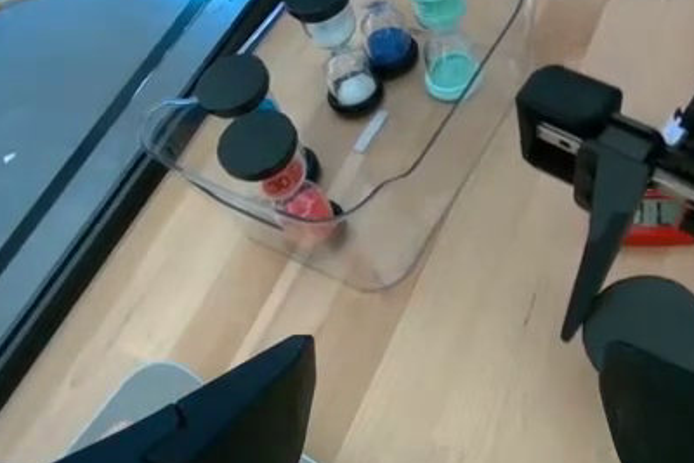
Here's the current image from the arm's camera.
Test item: indicate whether the red clock is located left or right of the gripper.
right
From this vantage point, how far off is the red clock? Answer in inches. Round it. Write numbers in words.
thirteen inches
